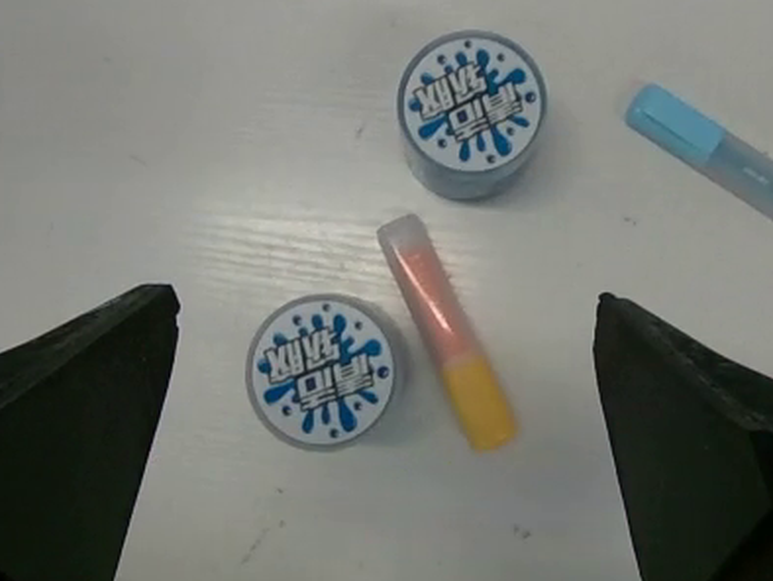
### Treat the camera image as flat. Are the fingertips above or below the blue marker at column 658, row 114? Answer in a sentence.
In the camera image, the fingertips are below the blue marker at column 658, row 114.

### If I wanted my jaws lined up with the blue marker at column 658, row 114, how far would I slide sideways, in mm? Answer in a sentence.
Lining my fingers up with the blue marker at column 658, row 114 takes a sideways move of 125 mm to the right.

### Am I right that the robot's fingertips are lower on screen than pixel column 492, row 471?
No.

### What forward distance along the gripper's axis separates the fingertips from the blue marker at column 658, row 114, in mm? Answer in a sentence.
In the gripper's forward direction, the gap from the tips to the blue marker at column 658, row 114 measures 199 mm.

